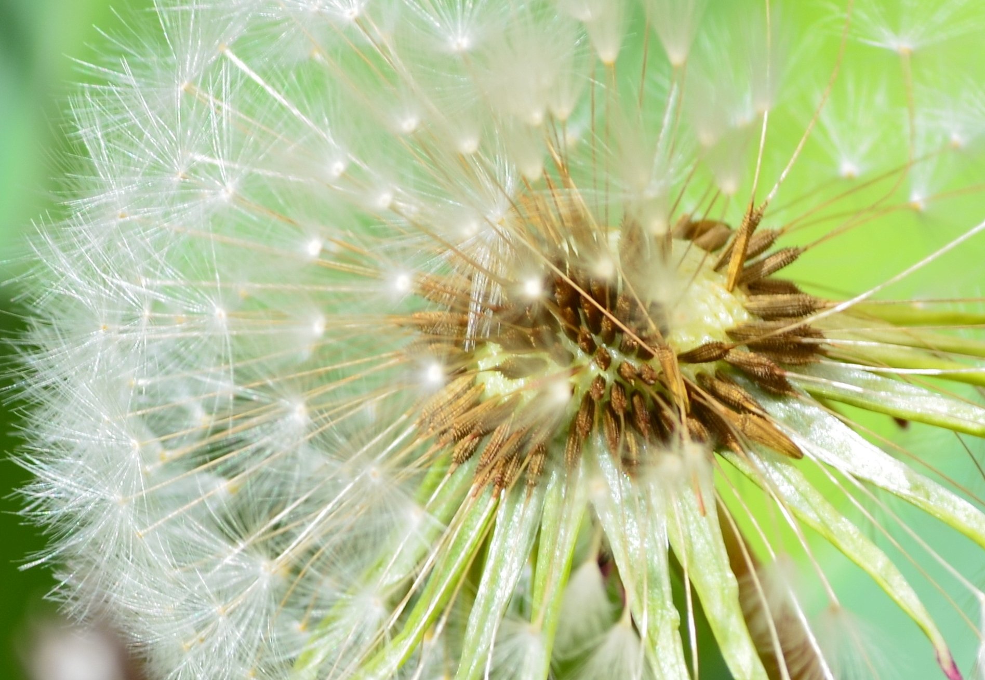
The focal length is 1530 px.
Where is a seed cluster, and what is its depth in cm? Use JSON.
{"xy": [617, 362], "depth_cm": 5.6}
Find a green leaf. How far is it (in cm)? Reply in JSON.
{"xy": [838, 533], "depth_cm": 5.3}
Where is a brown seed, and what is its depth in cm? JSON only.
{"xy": [770, 328], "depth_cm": 5.5}
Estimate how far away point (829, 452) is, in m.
0.054
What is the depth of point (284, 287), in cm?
5.8
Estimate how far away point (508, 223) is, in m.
0.055
